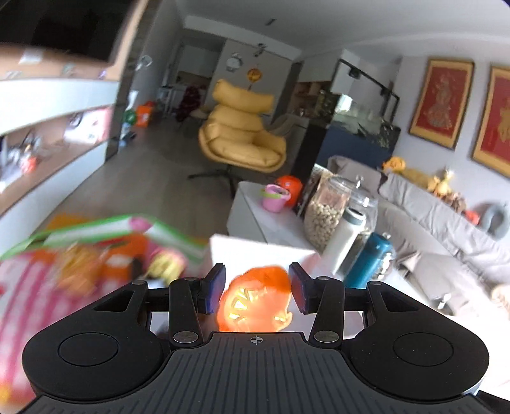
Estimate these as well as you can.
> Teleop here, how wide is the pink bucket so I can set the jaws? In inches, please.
From the image, the width of the pink bucket is estimated at 4.4 inches.
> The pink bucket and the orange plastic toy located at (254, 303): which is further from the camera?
Between the pink bucket and the orange plastic toy located at (254, 303), the greater distance from the camera belongs to the pink bucket.
